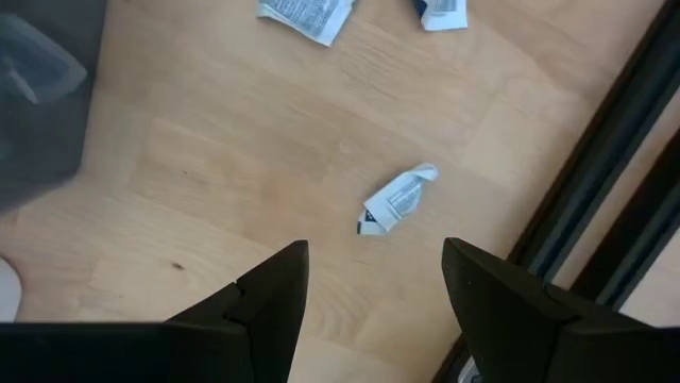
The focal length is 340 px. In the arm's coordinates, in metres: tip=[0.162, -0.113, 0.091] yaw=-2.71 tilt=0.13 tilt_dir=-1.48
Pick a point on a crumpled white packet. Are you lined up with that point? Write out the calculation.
Crumpled white packet: pixel (395, 200)
Spot straight below the gripper: (350, 186)
Error right in the picture ≈ 0.027 m
Error up in the picture ≈ -0.009 m
Picture right, in the arm's axes = (cos(yaw), sin(yaw)) = (cos(-2.71), sin(-2.71)) = (-0.908, -0.418)
Picture up, in the arm's axes = (-sin(yaw), cos(yaw)) = (0.418, -0.908)
Move = error right × picture right + error up × picture up = 0.027 × (-0.908, -0.418) + (-0.009) × (0.418, -0.908) = (-0.028, -0.003) m
Goal = tip + move = (0.162, -0.113) + (-0.028, -0.003) = (0.134, -0.116) m
Distance to move = √((-0.028)² + (-0.003)²) = 0.028 m
Lined up (within 0.02 m)? 0.028 ≥ 0.02, so no
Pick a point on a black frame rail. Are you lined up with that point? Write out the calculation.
Black frame rail: pixel (606, 181)
Spot straight below the gripper: (350, 186)
Error right in the picture ≈ 0.149 m
Error up in the picture ≈ 0.005 m
Picture right, in the arm's axes = (cos(yaw), sin(yaw)) = (cos(-2.71), sin(-2.71)) = (-0.908, -0.418)
Picture up, in the arm's axes = (-sin(yaw), cos(yaw)) = (0.418, -0.908)
Move = error right × picture right + error up × picture up = 0.149 × (-0.908, -0.418) + 0.005 × (0.418, -0.908) = (-0.133, -0.067) m
Goal = tip + move = (0.162, -0.113) + (-0.133, -0.067) = (0.029, -0.180) m
Distance to move = √((-0.133)² + (-0.067)²) = 0.149 m
Lined up (within 0.02 m)? 0.149 ≥ 0.02, so no
